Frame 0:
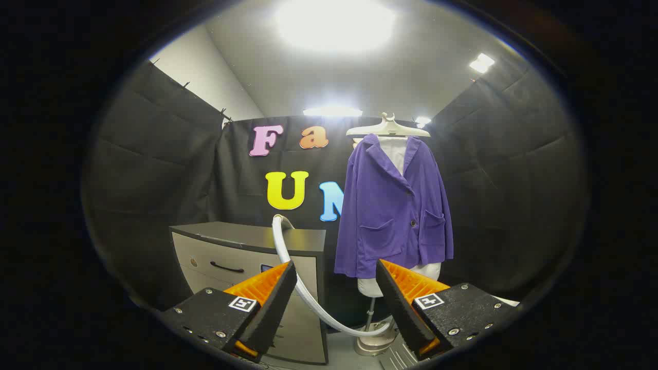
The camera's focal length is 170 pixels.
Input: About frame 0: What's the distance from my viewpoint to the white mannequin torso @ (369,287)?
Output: About 503 millimeters.
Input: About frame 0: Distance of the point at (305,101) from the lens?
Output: About 2717 millimeters.
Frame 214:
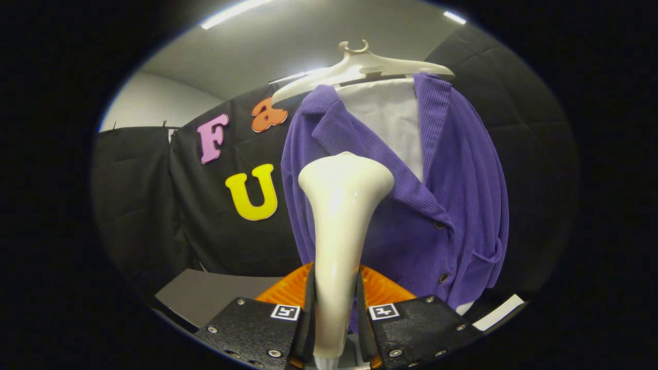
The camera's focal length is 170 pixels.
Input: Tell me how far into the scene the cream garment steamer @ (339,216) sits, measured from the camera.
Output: About 126 millimeters.
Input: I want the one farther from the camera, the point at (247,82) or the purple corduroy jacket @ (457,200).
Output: The point at (247,82).
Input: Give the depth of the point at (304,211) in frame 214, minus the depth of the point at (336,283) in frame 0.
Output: -667 millimeters.
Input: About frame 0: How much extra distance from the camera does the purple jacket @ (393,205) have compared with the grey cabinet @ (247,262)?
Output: About 218 millimeters.
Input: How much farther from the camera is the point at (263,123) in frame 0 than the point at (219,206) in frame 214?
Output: 449 millimeters.
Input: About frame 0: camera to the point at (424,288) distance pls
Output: About 81 millimeters.
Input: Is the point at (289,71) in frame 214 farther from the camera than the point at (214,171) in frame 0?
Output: Yep.
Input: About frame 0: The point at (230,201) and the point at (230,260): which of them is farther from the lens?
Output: The point at (230,201).
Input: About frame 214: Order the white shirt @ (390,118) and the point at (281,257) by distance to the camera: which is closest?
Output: The white shirt @ (390,118).
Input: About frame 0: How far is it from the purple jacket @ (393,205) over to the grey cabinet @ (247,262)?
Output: About 500 millimeters.
